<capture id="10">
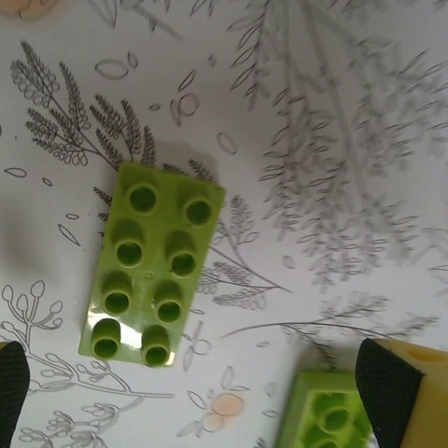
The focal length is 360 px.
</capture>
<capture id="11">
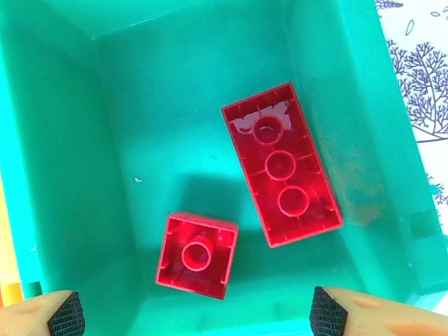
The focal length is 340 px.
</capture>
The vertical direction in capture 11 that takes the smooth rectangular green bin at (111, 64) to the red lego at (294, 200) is down.
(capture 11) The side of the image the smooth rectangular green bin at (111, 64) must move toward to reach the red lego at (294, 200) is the right.
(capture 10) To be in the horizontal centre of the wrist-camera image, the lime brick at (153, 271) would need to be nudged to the right.
